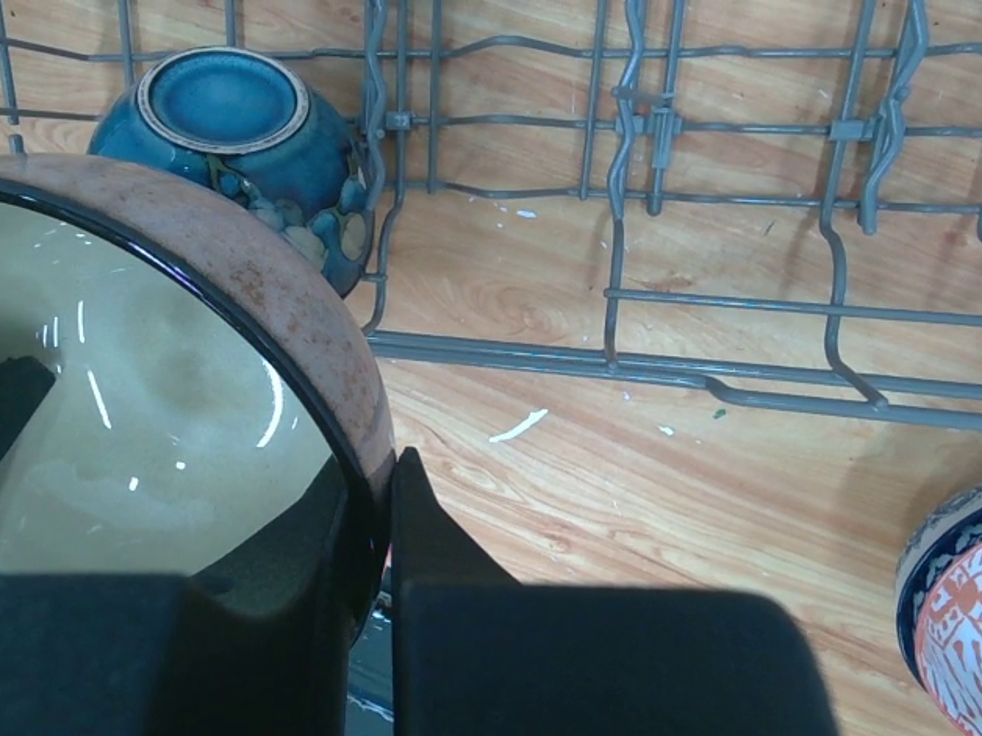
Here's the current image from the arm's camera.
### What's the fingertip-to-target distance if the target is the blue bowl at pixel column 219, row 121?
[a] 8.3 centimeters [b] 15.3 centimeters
[b] 15.3 centimeters

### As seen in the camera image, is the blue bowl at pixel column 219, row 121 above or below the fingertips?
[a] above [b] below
[a] above

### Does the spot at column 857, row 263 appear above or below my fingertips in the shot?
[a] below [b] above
[b] above

